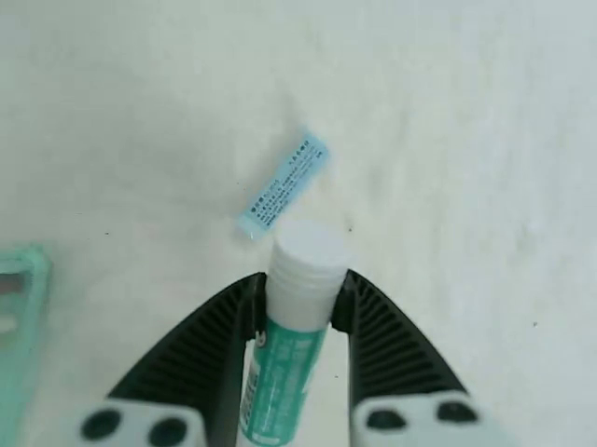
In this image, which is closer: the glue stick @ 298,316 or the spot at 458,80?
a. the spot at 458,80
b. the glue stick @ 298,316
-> b
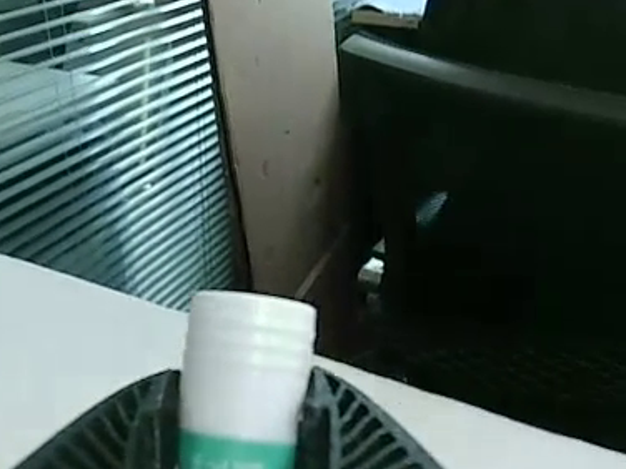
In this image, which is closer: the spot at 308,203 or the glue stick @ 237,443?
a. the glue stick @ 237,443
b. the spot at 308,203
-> a
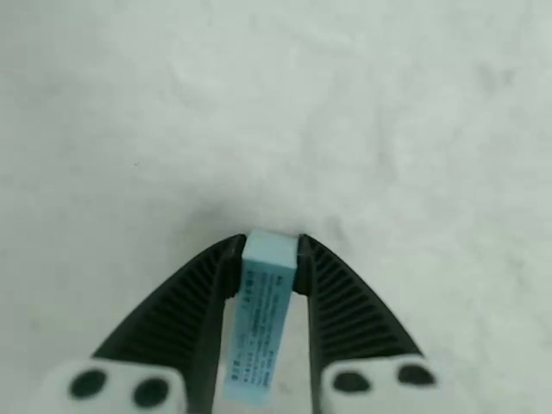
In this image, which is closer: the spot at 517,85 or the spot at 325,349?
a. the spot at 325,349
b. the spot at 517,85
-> a
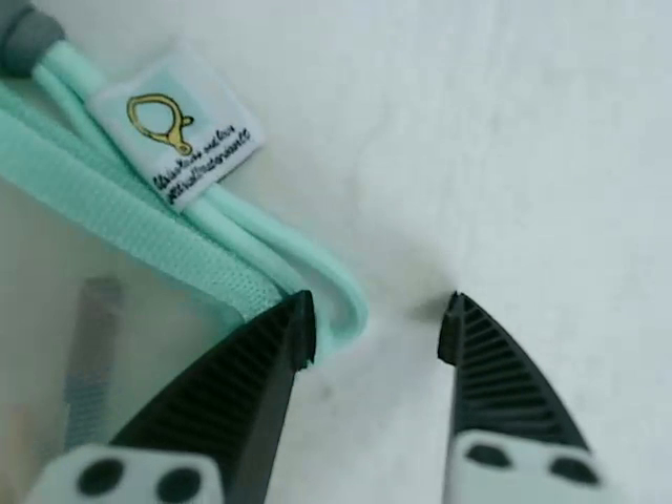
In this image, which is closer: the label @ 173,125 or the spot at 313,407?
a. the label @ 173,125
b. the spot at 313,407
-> a
